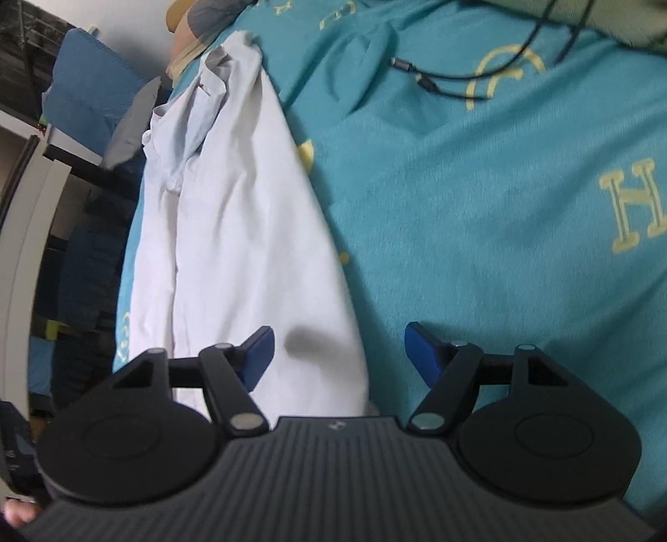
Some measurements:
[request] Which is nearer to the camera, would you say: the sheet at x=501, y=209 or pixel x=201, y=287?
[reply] the sheet at x=501, y=209
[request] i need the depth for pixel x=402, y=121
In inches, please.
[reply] 8.4 in
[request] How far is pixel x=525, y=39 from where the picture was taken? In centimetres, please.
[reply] 16.7 cm
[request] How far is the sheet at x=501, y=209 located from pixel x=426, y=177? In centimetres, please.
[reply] 5.2 cm
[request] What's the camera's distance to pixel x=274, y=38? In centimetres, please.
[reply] 39.5 cm
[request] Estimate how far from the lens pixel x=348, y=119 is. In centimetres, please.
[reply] 23.8 cm
